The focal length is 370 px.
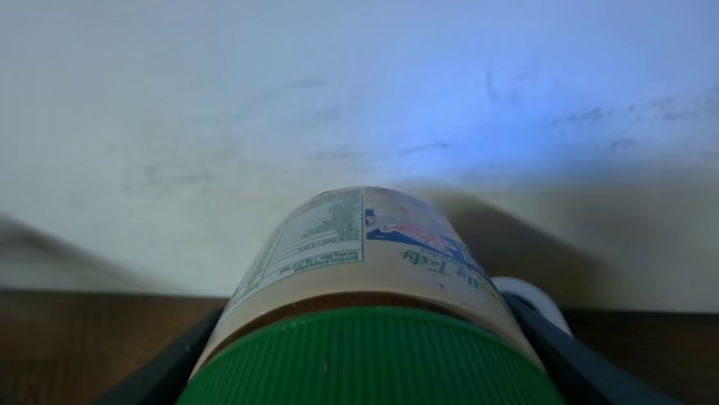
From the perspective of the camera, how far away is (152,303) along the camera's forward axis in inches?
14.99

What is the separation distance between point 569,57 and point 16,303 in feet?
2.141

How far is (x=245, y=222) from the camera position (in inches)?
9.77

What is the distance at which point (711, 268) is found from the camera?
0.583 feet

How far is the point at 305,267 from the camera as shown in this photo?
0.249 feet

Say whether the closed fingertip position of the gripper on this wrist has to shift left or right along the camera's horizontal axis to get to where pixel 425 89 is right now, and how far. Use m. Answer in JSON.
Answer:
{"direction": "right", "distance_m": 0.027}

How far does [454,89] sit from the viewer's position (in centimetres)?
14.1

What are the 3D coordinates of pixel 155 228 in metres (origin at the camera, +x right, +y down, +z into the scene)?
(-0.158, 0.022, 0.286)

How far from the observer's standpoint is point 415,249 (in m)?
0.080

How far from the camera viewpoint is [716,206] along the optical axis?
5.98 inches

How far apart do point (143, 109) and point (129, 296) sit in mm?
296

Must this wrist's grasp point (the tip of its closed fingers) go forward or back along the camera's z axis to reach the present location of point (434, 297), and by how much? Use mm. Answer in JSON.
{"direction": "back", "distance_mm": 28}

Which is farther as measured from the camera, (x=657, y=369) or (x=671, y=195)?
(x=657, y=369)

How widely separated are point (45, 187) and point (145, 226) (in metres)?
0.081

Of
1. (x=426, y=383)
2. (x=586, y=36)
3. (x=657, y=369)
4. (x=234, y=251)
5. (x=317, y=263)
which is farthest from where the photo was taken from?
(x=234, y=251)

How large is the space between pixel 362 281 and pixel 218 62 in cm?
13.3

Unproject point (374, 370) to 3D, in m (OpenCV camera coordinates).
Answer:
(0.003, 0.024, 0.052)

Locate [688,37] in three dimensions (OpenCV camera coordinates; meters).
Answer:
(0.101, -0.050, 0.110)

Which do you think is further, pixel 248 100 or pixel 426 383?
pixel 248 100

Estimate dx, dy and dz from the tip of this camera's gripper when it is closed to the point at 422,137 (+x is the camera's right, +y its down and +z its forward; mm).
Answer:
(30, -63, 66)

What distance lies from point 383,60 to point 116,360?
37.2 centimetres

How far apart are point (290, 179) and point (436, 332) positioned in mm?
157

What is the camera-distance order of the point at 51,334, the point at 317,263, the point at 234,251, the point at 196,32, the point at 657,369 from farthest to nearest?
the point at 51,334, the point at 234,251, the point at 657,369, the point at 196,32, the point at 317,263

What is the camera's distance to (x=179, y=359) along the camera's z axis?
6.9 centimetres

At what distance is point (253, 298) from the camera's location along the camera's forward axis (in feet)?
0.243

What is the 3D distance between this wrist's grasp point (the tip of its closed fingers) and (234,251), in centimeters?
20.9

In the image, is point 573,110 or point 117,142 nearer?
point 573,110
